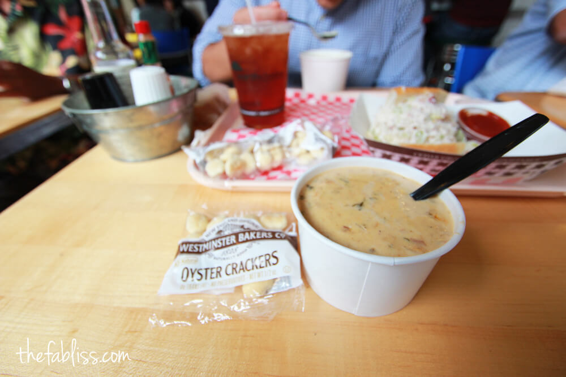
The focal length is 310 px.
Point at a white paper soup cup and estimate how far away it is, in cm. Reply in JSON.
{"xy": [367, 269], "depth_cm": 17.7}
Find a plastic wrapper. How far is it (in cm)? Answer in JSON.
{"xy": [232, 269], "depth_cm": 22.6}
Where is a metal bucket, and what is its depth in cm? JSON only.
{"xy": [138, 123], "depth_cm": 32.5}
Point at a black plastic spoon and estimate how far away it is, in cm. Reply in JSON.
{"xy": [480, 156], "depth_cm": 20.0}
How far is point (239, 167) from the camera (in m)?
0.310
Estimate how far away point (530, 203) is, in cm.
28.8
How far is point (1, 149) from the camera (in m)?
0.410
